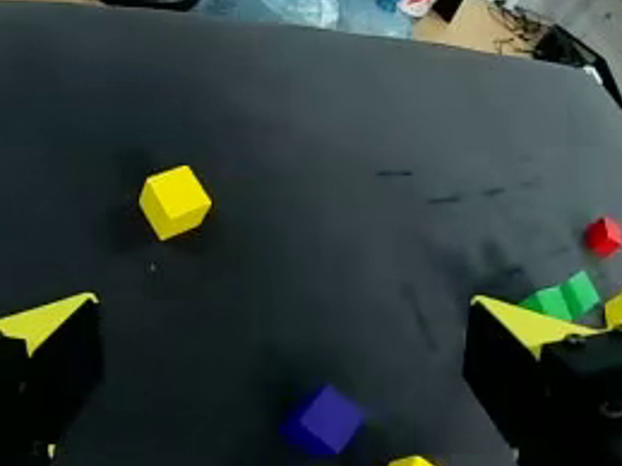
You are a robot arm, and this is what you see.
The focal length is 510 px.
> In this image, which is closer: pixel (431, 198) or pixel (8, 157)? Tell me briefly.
The nearer to the camera, of pixel (431, 198) and pixel (8, 157), is pixel (8, 157).
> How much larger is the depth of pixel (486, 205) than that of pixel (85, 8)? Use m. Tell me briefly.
Measured from the camera, pixel (486, 205) sits behind pixel (85, 8) by 0.099 meters.
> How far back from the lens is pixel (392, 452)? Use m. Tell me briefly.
The z-distance from the camera to pixel (392, 452) is 0.302 meters.
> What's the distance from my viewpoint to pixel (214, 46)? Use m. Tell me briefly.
Pixel (214, 46) has a depth from the camera of 0.413 meters.
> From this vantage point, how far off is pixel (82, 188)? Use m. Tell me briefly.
Pixel (82, 188) appears at a camera distance of 0.295 meters.
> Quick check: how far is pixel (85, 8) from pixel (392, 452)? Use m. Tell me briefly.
In the real scene, pixel (85, 8) and pixel (392, 452) are separated by 0.416 meters, point to point.
